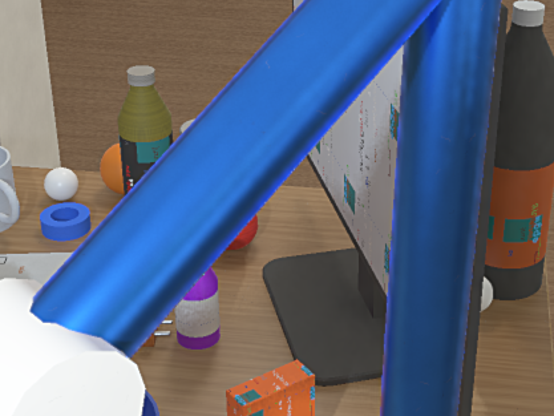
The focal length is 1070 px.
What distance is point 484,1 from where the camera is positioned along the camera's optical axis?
52.5 cm

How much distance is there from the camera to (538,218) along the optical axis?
3.548 feet

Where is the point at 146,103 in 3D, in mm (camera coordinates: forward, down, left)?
(1205, -117, 144)

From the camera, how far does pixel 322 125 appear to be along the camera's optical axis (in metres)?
0.486

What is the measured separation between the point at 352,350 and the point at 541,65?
1.079 feet

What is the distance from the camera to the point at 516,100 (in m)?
1.011

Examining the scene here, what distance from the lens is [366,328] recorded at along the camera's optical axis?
106.8cm

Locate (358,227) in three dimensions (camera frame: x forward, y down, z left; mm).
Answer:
(1060, 20, -80)

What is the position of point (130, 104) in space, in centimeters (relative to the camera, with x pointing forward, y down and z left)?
(120.8, -11.5, 16.2)

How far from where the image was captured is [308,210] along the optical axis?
51.06 inches

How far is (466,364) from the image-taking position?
0.797 metres

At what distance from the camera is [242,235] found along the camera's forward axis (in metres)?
1.193

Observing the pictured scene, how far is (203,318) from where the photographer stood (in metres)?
1.045
